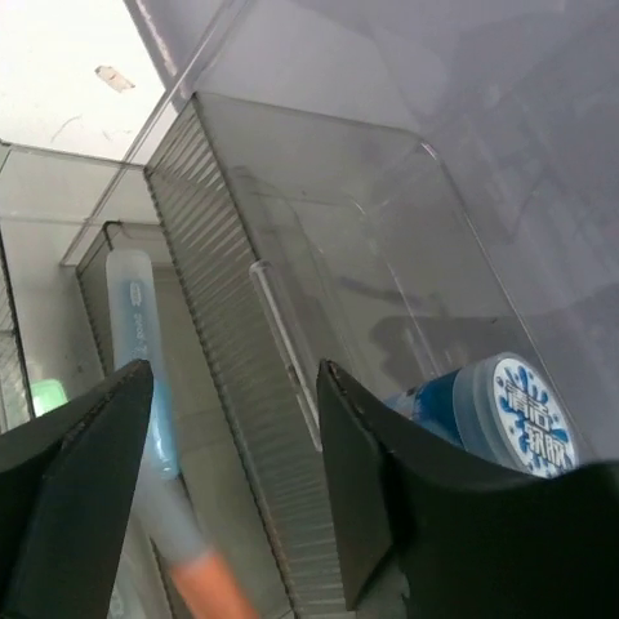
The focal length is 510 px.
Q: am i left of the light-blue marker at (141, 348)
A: no
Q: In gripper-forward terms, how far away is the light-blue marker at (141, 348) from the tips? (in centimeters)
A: The approach depth from the fingertips to the light-blue marker at (141, 348) is about 6.1 centimeters.
